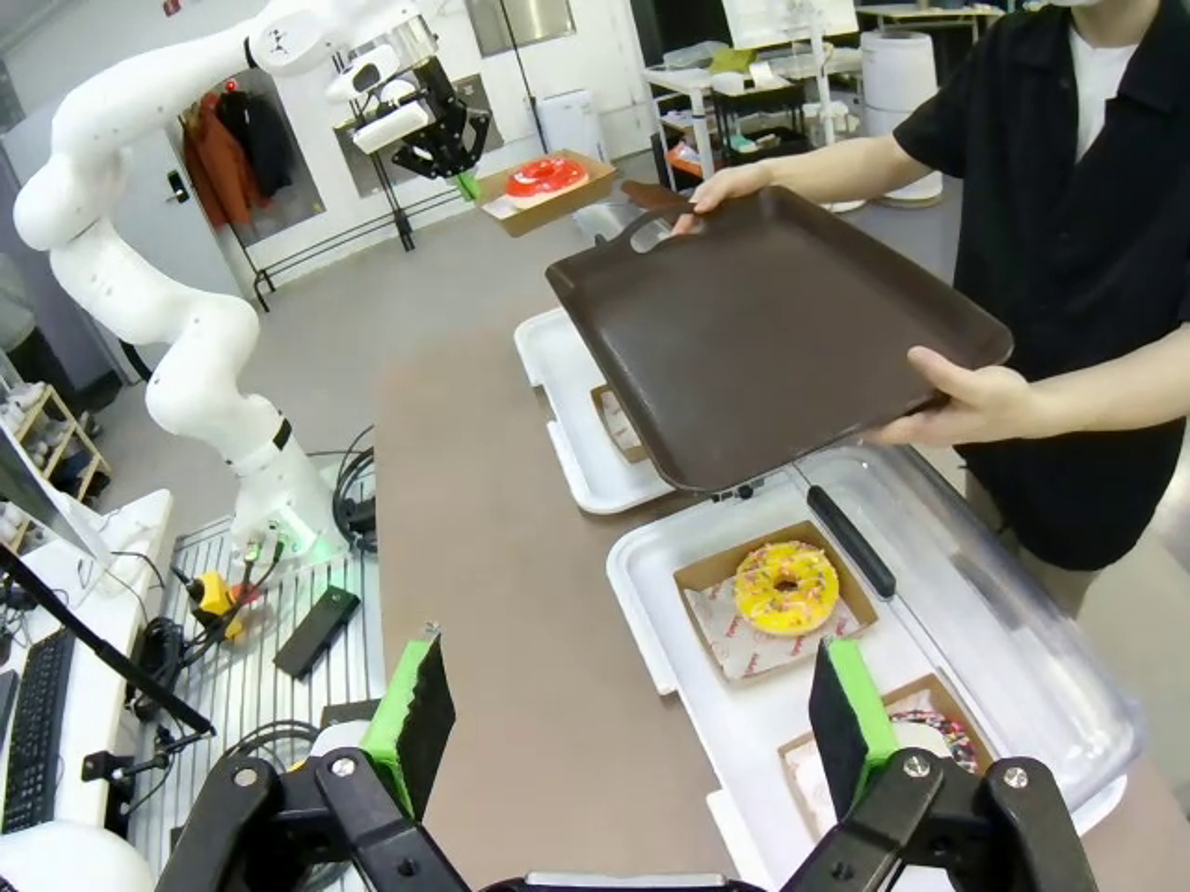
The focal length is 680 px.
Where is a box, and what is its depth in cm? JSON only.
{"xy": [766, 651], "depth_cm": 55.6}
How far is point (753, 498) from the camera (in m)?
0.67
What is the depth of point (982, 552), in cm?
54.4
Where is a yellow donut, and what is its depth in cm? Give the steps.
Location: (787, 584)
Edge pixels: (735, 589), (837, 589)
Size in pixels = 837 − 735 = 102 px
Physical size ≈ 9.1 cm
Depth = focal length × physical size ÷ size in pixels = 680 × 9.1 ÷ 102 = 60.7 cm
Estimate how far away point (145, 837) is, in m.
0.66
